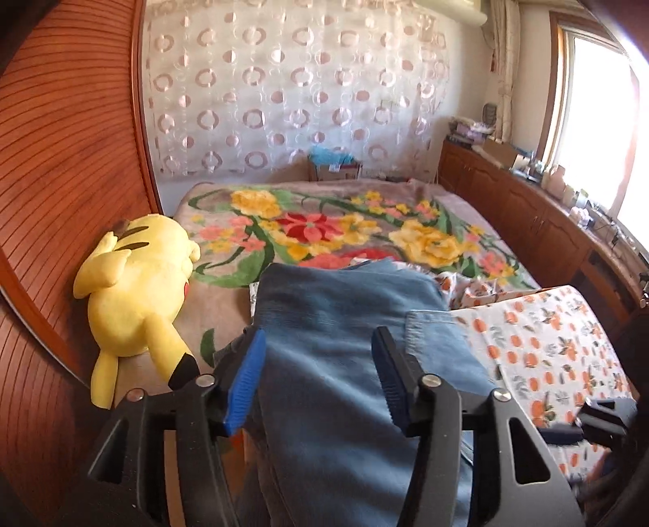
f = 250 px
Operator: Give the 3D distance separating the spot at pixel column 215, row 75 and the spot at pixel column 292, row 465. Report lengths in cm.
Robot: 183.3 centimeters
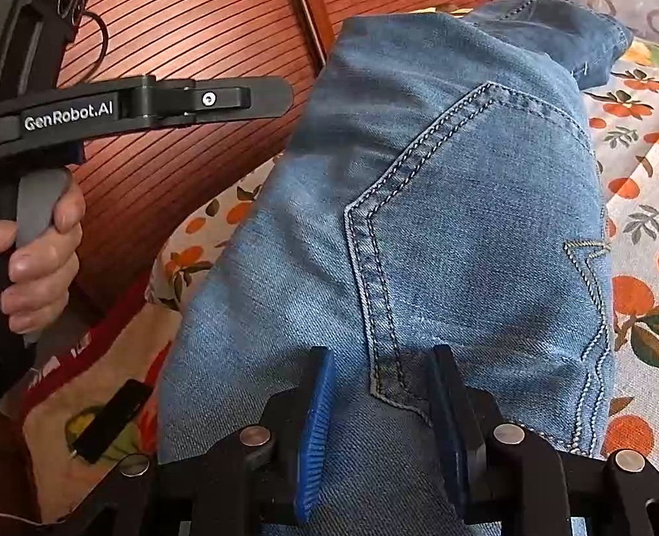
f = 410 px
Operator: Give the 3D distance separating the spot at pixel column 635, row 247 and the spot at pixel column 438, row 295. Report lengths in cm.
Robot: 15.0 centimeters
